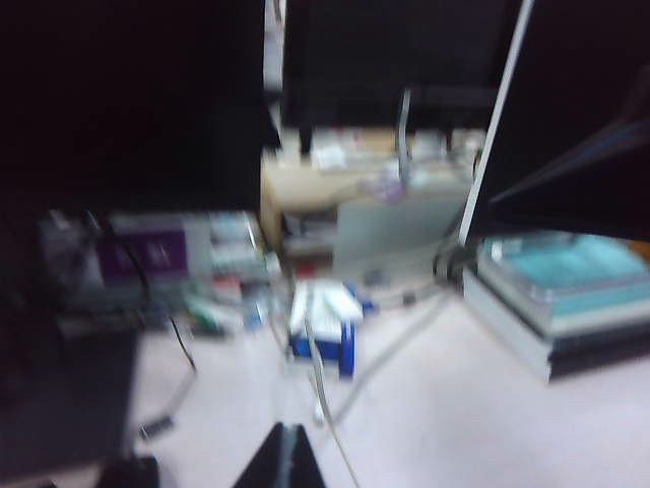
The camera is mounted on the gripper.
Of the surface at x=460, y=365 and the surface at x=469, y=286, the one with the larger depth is the surface at x=469, y=286.
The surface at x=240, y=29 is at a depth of 377mm.
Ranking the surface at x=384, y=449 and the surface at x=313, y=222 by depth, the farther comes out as the surface at x=313, y=222.
